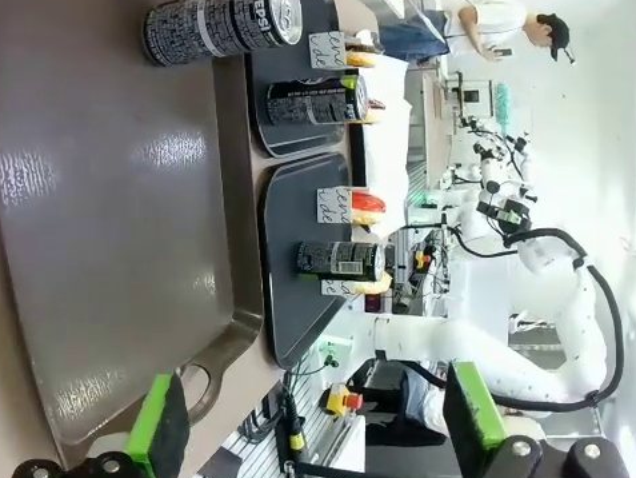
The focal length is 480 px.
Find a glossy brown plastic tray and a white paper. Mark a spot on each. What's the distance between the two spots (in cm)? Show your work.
Glossy brown plastic tray: pixel (124, 178), depth ≈ 33.6 cm
White paper: pixel (326, 44), depth ≈ 66.2 cm
Difference across the image ≈ 29.7 cm
Depth difference = 66.2 − 33.6 = 32.6 cm
Distance = √(difference across the image² + depth difference²) = √(29.7² + 32.6²) = 44.1 cm
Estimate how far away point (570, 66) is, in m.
3.372
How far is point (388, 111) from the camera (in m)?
0.937
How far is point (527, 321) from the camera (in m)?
2.630
